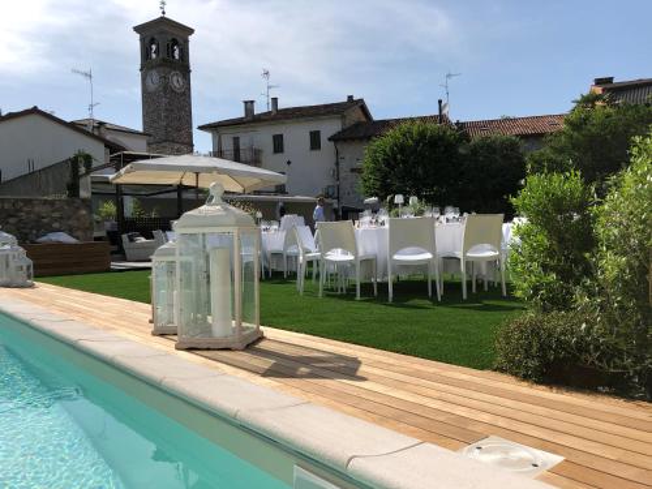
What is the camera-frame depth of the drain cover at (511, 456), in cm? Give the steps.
Edges: (461, 449), (562, 460)
Physical size across the line of sight ≈ 35.4 cm
Apparent size = √((562 - 461)² + (460 - 449)²) = 102 px
Focal length ≈ 590 px
Distance = focal length × physical size / apparent size = 590 × 35.4 / 102 = 204.8 cm
